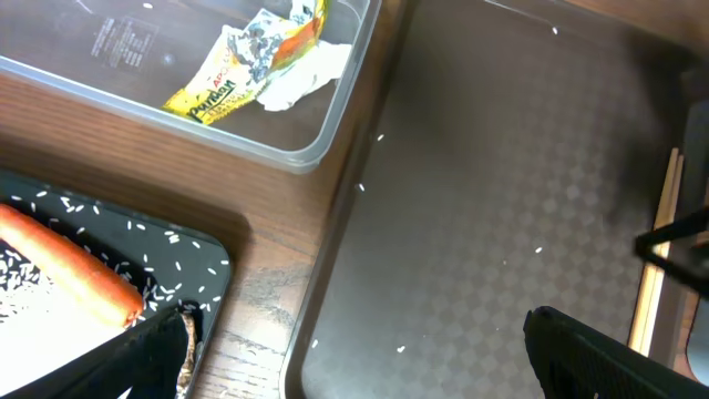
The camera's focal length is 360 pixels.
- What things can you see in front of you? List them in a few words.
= Trays, plastic container, crumpled wrapper, orange carrot-like item, white grains, wooden sticks
- Would you say the snack wrapper at [239, 77] or pixel [146, 323] is farther from the camera?
= snack wrapper at [239, 77]
- Give me the depth of pixel [572, 308]. [m]
= 0.299
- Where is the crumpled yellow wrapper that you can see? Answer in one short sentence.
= The crumpled yellow wrapper is in the clear plastic container.
- does pixel [424, 264] sit further than 0.6m away from the lens
True or false?
= False
- Say whether pixel [390, 87] is located less than 0.2m from the camera that shot this. True or false?
= False
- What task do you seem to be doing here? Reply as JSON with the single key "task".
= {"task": "clearing up a messy table"}
